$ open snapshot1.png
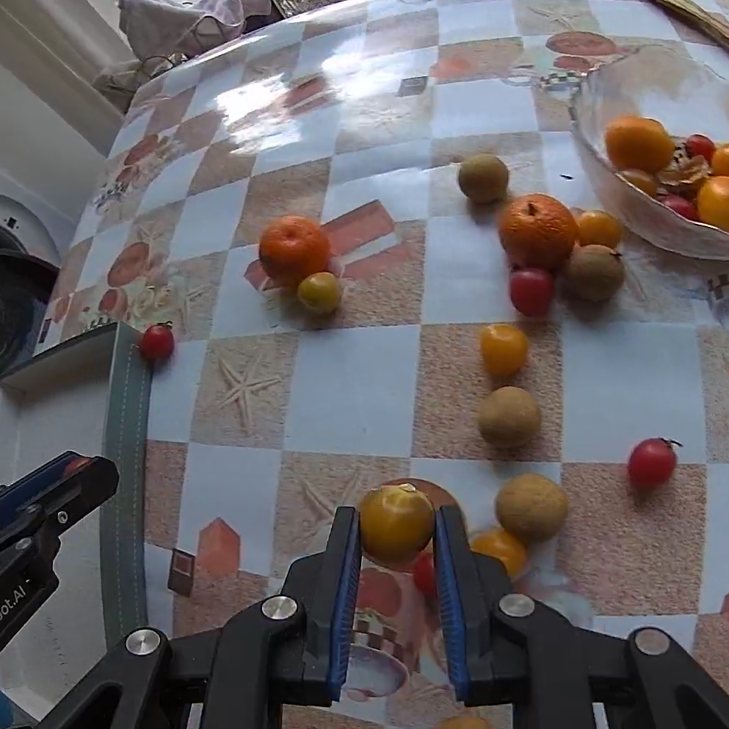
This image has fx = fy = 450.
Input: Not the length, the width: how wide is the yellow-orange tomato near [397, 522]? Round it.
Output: approx. 2 centimetres
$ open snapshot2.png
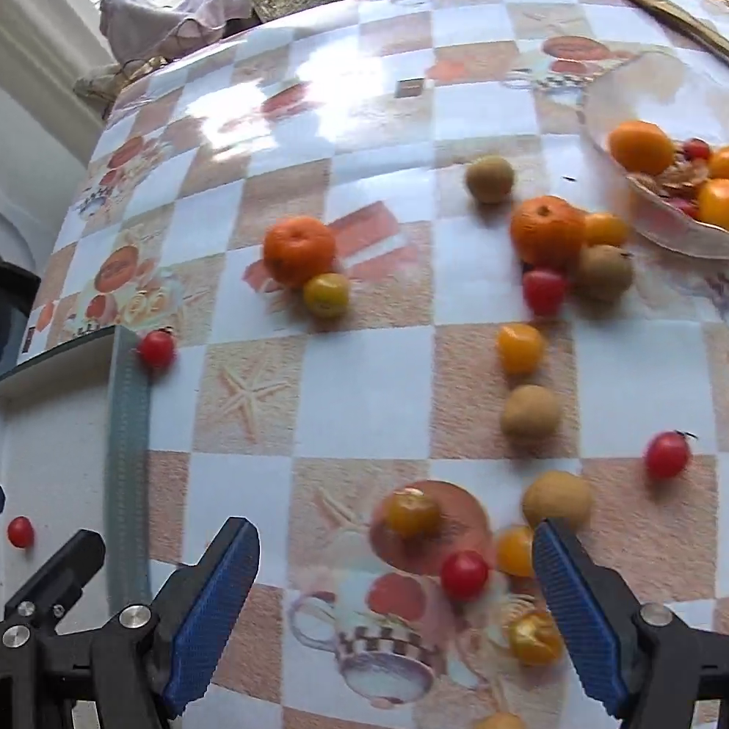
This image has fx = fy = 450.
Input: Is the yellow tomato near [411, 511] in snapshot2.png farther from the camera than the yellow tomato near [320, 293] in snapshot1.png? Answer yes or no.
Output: no
